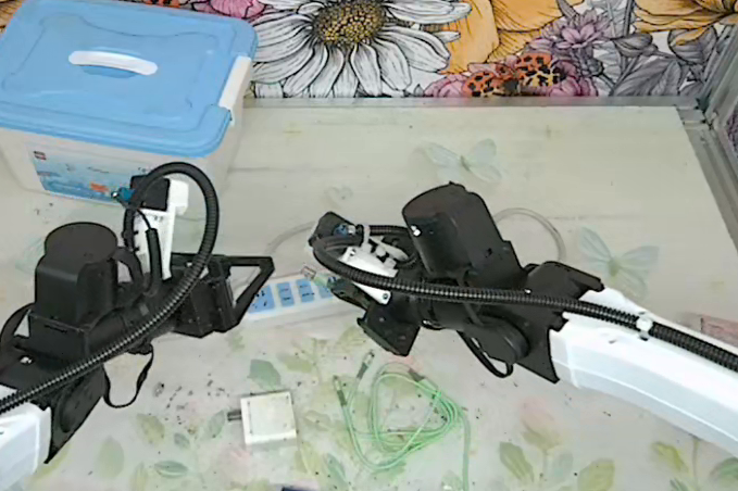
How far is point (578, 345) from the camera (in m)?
0.576
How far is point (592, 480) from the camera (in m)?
0.881
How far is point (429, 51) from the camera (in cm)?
121.6
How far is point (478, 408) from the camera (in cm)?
93.4
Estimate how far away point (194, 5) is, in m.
1.154
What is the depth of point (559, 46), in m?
1.212
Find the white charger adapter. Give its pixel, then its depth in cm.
(267, 417), 89.1 cm
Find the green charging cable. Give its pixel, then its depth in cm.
(392, 414), 92.8 cm
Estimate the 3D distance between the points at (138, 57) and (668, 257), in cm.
72.6
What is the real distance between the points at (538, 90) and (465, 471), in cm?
62.6
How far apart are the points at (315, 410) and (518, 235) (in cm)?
36.4
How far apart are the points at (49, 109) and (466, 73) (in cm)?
61.9
